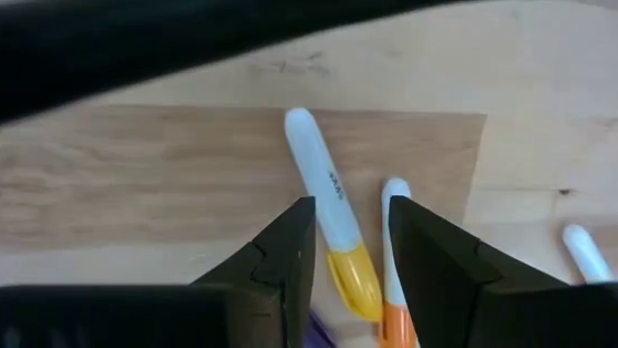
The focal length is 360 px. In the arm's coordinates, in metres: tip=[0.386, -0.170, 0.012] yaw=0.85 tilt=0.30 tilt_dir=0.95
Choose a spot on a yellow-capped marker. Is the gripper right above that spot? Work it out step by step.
Yellow-capped marker: pixel (331, 210)
Where the gripper would land: (343, 198)
Gap right in the picture ~ -0.005 m
Gap up in the picture ~ -0.003 m
Picture right, in the arm's axes = (cos(yaw), sin(yaw)) = (cos(0.85), sin(0.85)) = (0.660, 0.751)
Picture up, in the arm's axes = (-sin(yaw), cos(yaw)) = (-0.751, 0.660)
Move = gap right * picture right + gap up * picture up = -0.005 * (0.660, 0.751) + (-0.003) * (-0.751, 0.660) = (-0.001, -0.006) m
Target = tip + move = (0.386, -0.170) + (-0.001, -0.006) = (0.385, -0.176) m
Distance to move = sqrt((-0.001)**2 + (-0.006)**2) = 0.006 m
Lined up (within 0.02 m)? 0.006 < 0.02, so yes
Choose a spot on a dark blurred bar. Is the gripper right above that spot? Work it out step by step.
Dark blurred bar: pixel (244, 16)
Where the gripper would land: (343, 198)
Gap right in the picture ~ -0.028 m
Gap up in the picture ~ 0.058 m
Picture right, in the arm's axes = (cos(yaw), sin(yaw)) = (cos(0.85), sin(0.85)) = (0.660, 0.751)
Picture up, in the arm's axes = (-sin(yaw), cos(yaw)) = (-0.751, 0.660)
Move = gap right * picture right + gap up * picture up = -0.028 * (0.660, 0.751) + 0.058 * (-0.751, 0.660) = (-0.062, 0.017) m
Target = tip + move = (0.386, -0.170) + (-0.062, 0.017) = (0.324, -0.153) m
Distance to move = sqrt((-0.062)**2 + 0.017**2) = 0.064 m
Lined up (within 0.02 m)? 0.064 >= 0.02, so no
